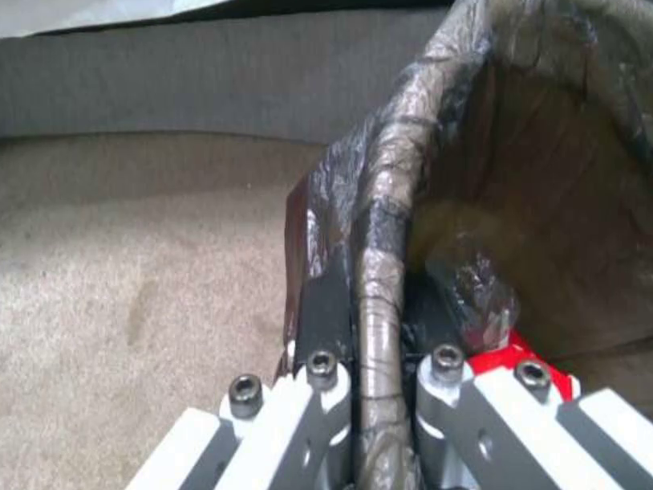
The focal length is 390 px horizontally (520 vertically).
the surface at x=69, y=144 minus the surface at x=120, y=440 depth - 24 cm
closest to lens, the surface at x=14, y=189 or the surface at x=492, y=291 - the surface at x=492, y=291
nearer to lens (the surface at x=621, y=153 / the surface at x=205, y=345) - the surface at x=621, y=153
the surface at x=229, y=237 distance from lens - 59 cm
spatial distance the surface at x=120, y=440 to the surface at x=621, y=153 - 50 cm
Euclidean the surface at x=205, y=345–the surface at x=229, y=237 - 14 cm
